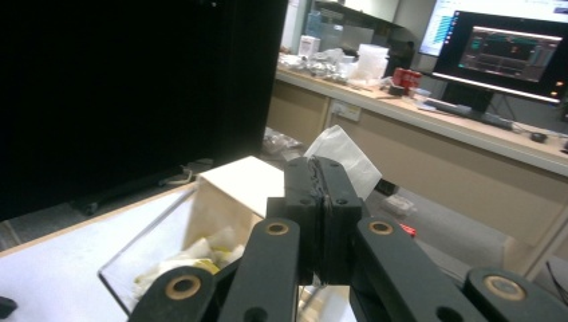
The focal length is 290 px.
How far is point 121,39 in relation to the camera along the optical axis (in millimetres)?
1091

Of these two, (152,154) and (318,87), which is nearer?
(152,154)

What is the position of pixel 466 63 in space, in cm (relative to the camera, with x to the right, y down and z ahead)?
(96.2, -50.9, 151.7)

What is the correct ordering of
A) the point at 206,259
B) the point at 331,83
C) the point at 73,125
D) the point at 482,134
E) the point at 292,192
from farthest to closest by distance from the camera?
1. the point at 331,83
2. the point at 482,134
3. the point at 73,125
4. the point at 206,259
5. the point at 292,192

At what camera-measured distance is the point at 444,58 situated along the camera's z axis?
5.152 feet

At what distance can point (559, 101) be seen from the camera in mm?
1350

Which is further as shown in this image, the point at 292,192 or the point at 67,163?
the point at 67,163

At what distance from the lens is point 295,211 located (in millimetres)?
81

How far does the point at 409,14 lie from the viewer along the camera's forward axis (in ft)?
13.364

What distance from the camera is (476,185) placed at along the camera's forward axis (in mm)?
1318

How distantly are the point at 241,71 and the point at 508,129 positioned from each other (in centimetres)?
130.9

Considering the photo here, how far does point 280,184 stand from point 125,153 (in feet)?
4.126

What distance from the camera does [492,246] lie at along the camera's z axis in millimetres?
1747

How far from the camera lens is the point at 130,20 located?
1.089 metres

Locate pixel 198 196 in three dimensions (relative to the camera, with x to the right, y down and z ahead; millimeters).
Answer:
(-73, 31, 250)

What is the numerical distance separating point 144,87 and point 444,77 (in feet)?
5.026

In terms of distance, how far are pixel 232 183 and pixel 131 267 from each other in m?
0.096
